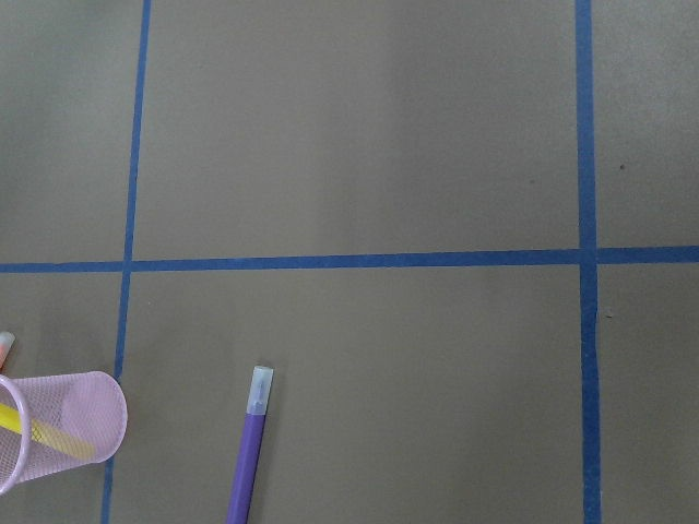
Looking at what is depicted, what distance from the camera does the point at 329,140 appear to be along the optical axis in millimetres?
407

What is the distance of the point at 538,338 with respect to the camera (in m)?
0.329

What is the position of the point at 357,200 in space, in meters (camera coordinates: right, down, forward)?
(0.006, -0.047, 0.391)

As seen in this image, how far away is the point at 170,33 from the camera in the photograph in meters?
0.491

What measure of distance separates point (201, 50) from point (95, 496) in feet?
1.382

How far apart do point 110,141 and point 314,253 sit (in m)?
0.261

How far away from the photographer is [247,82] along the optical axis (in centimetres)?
44.7

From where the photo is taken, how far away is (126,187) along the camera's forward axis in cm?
48.8

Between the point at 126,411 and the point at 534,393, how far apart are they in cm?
34.6

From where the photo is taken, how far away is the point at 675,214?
0.308 m

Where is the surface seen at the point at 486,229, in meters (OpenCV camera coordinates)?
(0.095, -0.021, 0.351)

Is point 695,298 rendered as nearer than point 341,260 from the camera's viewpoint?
Yes

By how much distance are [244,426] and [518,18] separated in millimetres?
367

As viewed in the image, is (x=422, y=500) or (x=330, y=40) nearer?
(x=422, y=500)

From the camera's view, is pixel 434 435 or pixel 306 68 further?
pixel 306 68

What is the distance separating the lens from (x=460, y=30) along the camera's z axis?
0.376 metres

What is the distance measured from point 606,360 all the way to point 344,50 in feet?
0.993

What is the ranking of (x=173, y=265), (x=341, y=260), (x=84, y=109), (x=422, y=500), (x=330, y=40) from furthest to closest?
(x=84, y=109), (x=173, y=265), (x=330, y=40), (x=341, y=260), (x=422, y=500)

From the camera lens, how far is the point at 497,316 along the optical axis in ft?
1.118

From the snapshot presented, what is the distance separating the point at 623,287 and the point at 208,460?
338 mm

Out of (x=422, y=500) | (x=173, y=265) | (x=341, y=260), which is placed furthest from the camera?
(x=173, y=265)

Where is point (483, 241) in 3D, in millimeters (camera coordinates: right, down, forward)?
(93, -13, 350)

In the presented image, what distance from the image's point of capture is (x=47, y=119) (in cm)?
54.6
